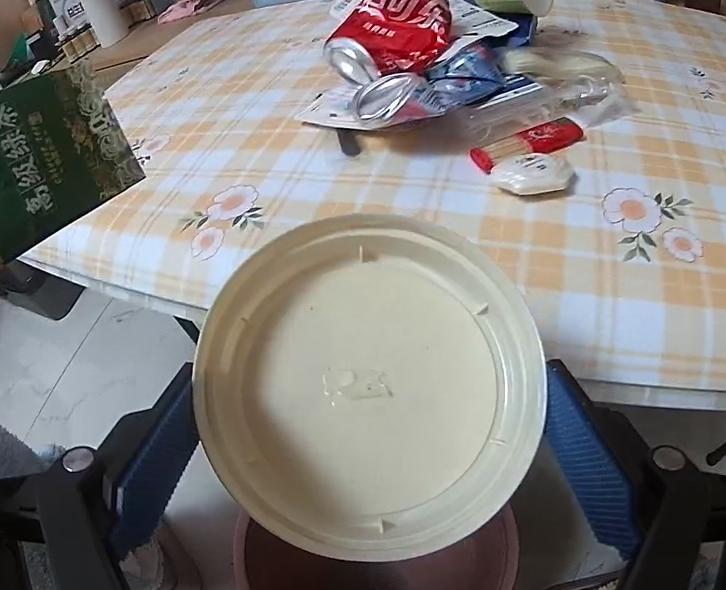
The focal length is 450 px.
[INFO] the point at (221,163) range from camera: 348 mm
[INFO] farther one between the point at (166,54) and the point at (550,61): the point at (166,54)
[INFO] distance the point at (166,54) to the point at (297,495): 752 mm
